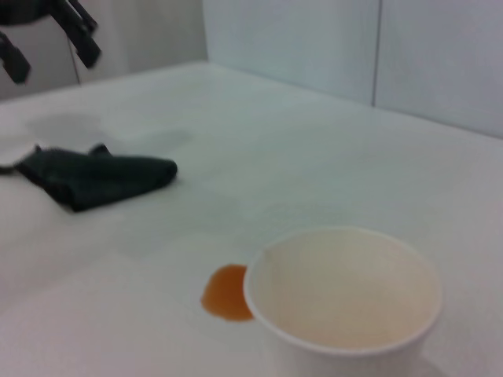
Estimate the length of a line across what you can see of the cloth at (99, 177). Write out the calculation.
Real span ~ 13.8 cm
Opposite edges: (28, 179), (175, 176)
Span in pixels = sqrt((175 - 28)**2 + (179 - 176)**2) = 147 px
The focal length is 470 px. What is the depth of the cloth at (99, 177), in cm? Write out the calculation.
Depth = focal length * real span / span in pixels = 470 * 13.8 / 147 = 44.1 cm
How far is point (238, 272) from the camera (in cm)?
32.4
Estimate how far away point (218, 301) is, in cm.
30.0
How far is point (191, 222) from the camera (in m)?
0.384
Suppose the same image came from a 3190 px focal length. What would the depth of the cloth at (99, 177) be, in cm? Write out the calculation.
Depth = focal length * real span / span in pixels = 3190 * 13.8 / 147 = 299.5 cm
